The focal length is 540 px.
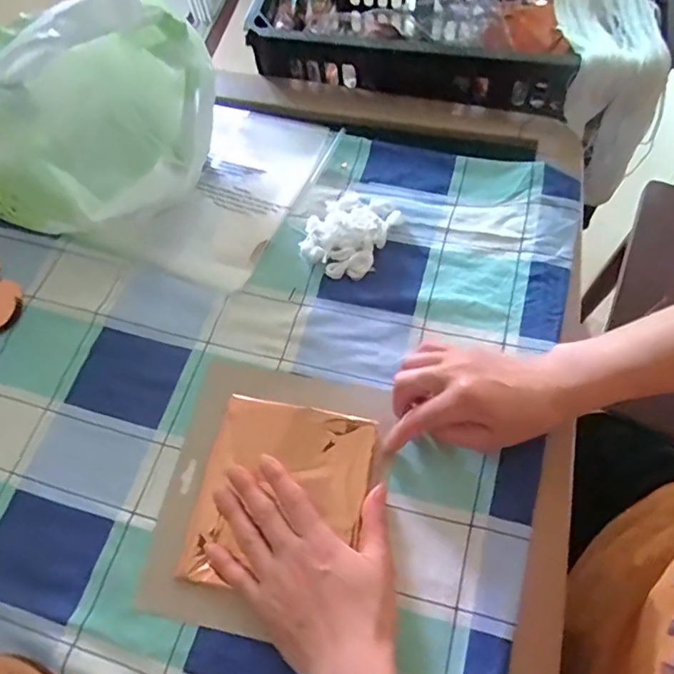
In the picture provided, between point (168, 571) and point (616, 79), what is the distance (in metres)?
0.600

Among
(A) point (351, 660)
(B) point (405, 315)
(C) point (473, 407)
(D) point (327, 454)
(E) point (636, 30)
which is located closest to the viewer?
(A) point (351, 660)

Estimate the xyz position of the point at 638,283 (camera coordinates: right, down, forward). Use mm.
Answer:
(578, -102, 1031)

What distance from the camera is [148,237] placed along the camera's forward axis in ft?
1.732

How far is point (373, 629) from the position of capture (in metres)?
0.331

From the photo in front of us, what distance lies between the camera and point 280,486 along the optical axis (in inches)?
15.57

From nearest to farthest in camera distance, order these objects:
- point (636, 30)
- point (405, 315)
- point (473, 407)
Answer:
point (473, 407)
point (405, 315)
point (636, 30)

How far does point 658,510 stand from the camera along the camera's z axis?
0.465 meters

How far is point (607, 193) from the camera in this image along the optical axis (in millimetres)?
623

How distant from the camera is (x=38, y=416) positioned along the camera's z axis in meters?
0.448

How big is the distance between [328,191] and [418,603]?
37.2 centimetres

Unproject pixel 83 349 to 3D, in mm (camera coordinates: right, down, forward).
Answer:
(-222, 11, 473)

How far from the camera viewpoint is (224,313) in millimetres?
480

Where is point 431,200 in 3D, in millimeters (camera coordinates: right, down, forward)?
(92, -133, 526)

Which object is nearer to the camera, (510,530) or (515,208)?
(510,530)

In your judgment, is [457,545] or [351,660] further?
[457,545]

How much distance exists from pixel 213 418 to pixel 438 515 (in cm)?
19.0

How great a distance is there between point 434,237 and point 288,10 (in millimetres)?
375

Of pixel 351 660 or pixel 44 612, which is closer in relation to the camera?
pixel 351 660

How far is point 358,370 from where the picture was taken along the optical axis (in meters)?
0.447

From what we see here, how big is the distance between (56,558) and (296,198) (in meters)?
0.367

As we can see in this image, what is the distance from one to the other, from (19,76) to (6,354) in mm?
236

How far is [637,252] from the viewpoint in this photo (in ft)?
3.301
